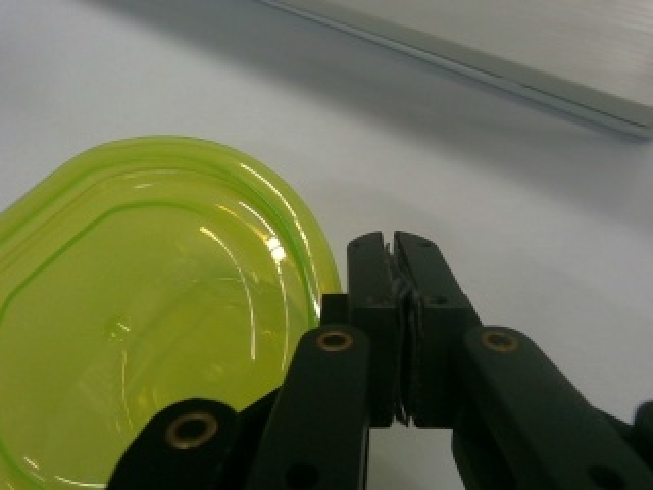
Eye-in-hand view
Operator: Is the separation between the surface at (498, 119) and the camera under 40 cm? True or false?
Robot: True.
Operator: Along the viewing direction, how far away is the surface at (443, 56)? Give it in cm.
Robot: 19.3 cm.
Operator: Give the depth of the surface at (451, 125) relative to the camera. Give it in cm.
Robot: 18.5 cm.
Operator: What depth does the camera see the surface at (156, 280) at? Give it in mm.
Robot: 168 mm.
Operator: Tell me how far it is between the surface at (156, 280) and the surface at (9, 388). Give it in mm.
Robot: 56 mm.
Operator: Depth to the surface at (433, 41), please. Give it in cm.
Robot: 19.2 cm.
